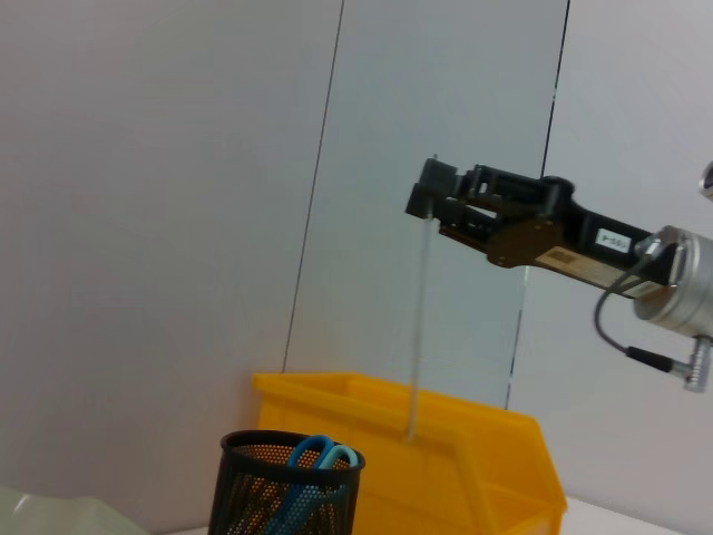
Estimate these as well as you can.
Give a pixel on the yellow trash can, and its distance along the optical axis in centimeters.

446,469, 44.6 centimetres

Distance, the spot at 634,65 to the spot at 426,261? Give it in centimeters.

38.5

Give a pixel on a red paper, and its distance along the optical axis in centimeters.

not in the image

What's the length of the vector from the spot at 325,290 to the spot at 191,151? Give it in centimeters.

18.9

